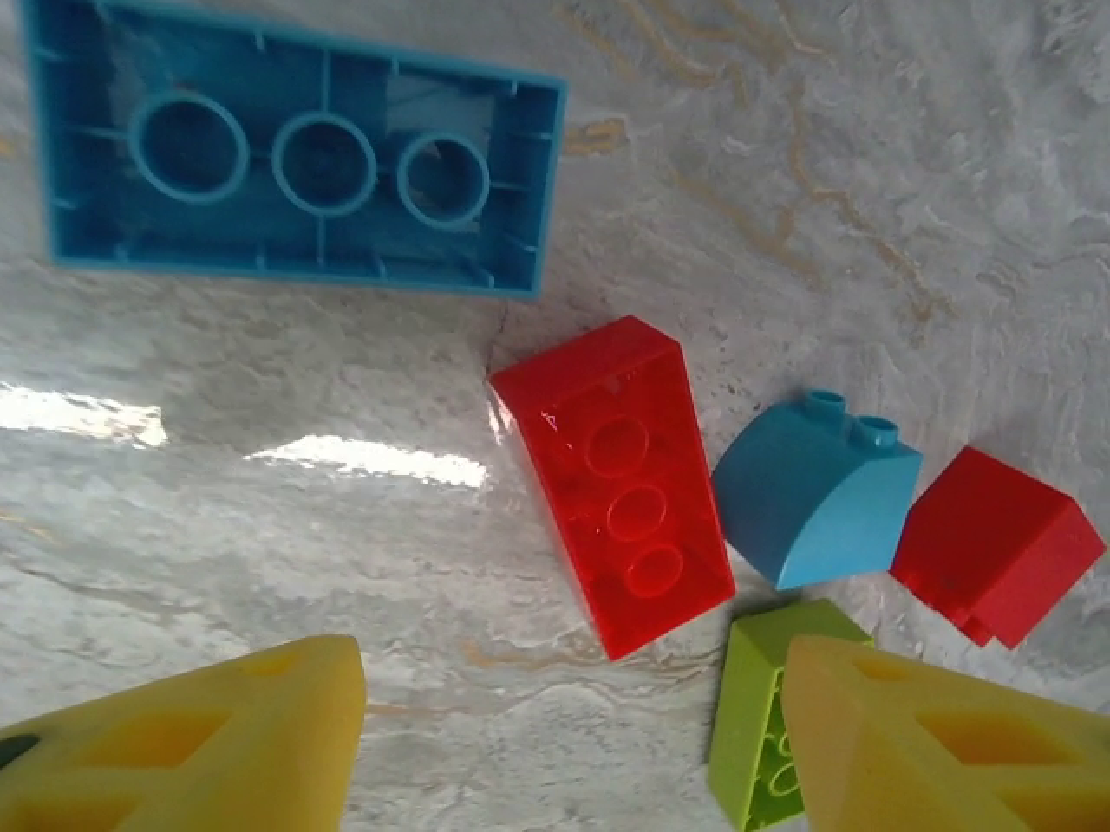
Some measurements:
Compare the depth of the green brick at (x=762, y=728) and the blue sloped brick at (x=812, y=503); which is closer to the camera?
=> blue sloped brick
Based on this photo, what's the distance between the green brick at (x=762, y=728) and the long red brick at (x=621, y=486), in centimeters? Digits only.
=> 9.1
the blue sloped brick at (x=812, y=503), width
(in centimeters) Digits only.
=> 4.1
